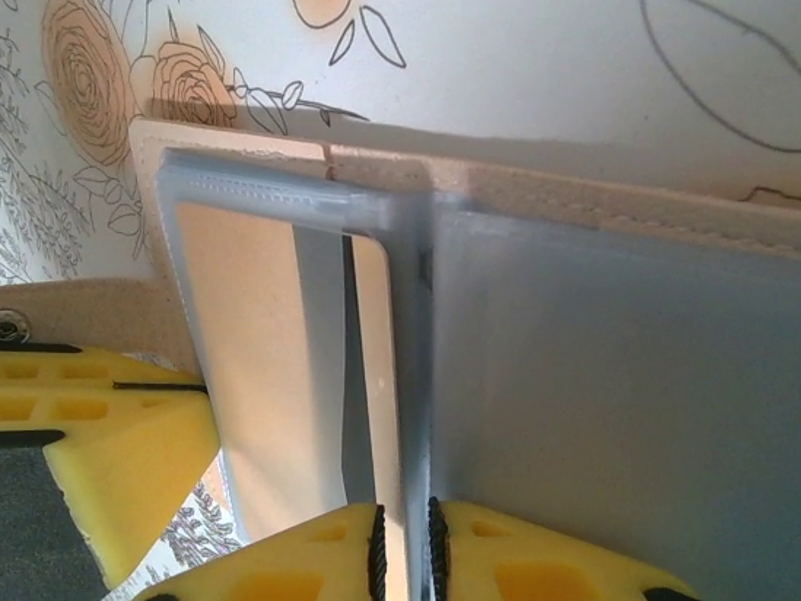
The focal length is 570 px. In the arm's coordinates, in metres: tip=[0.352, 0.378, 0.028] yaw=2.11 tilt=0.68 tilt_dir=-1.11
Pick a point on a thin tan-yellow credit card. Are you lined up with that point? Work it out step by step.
Thin tan-yellow credit card: pixel (378, 356)
Going straight down, the gripper lands at: (421, 515)
Error right in the image: about -0.006 m
Error up in the image: about 0.028 m
Image right, in the arm's axes = (cos(yaw), sin(yaw)) = (cos(2.11), sin(2.11)) = (-0.513, 0.858)
Image up, in the arm's axes = (-sin(yaw), cos(yaw)) = (-0.858, -0.513)
Move = error right * image right + error up * image up = -0.006 * (-0.513, 0.858) + 0.028 * (-0.858, -0.513) = (-0.021, -0.020) m
Goal = tip + move = (0.352, 0.378) + (-0.021, -0.020) = (0.331, 0.358) m
Distance to move = sqrt((-0.021)^2 + (-0.020)^2) = 0.029 m
Lined up (within 0.02 m)? 0.029 >= 0.02, so no
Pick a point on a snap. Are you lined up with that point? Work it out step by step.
Snap: pixel (10, 327)
Going straight down, the gripper lands at: (421, 515)
Error right in the image: about -0.108 m
Error up in the image: about 0.014 m
Image right, in the arm's axes = (cos(yaw), sin(yaw)) = (cos(2.11), sin(2.11)) = (-0.513, 0.858)
Image up, in the arm's axes = (-sin(yaw), cos(yaw)) = (-0.858, -0.513)
Move = error right * image right + error up * image up = -0.108 * (-0.513, 0.858) + 0.014 * (-0.858, -0.513) = (0.043, -0.100) m
Goal = tip + move = (0.352, 0.378) + (0.043, -0.100) = (0.395, 0.278) m
Distance to move = sqrt(0.043^2 + (-0.100)^2) = 0.109 m
Lined up (within 0.02 m)? 0.109 >= 0.02, so no
